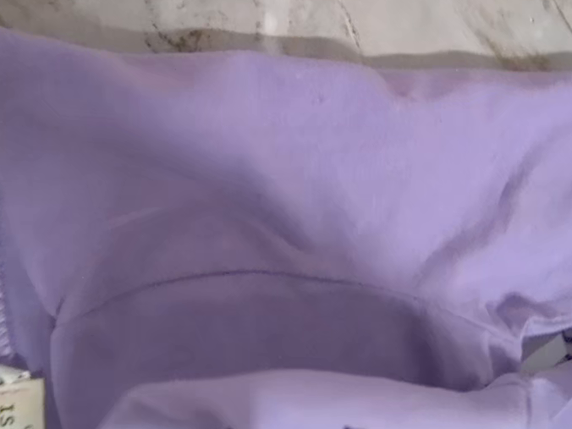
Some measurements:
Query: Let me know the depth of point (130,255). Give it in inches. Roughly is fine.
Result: ~7 inches
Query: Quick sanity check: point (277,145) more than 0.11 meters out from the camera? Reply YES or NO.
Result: YES
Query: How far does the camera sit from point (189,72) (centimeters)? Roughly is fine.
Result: ~18 centimeters
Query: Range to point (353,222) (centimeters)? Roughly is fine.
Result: ~21 centimeters
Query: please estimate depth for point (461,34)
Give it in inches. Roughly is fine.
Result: ~9 inches
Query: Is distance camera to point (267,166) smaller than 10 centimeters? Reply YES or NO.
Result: NO
